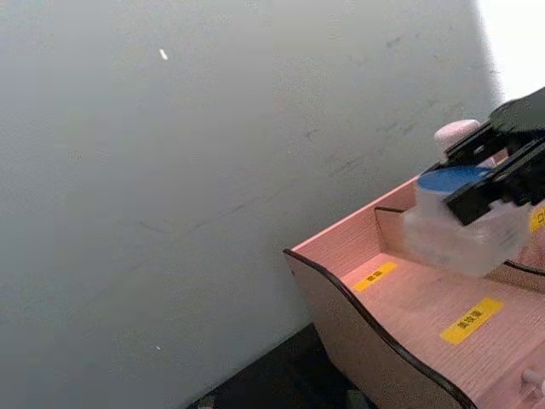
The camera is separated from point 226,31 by 16.9 in.
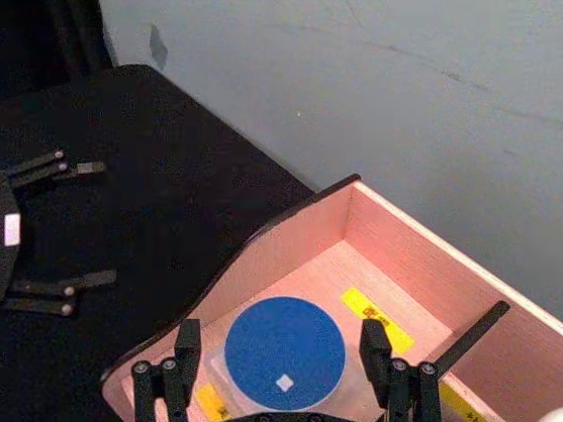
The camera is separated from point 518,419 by 9.2 in.
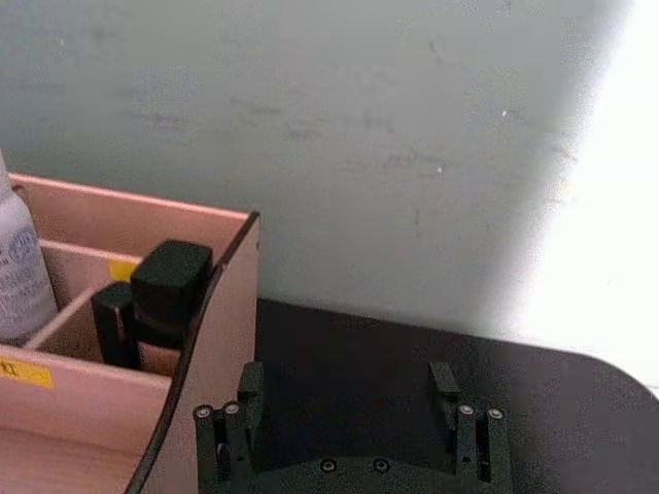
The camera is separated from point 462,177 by 13.2 in.
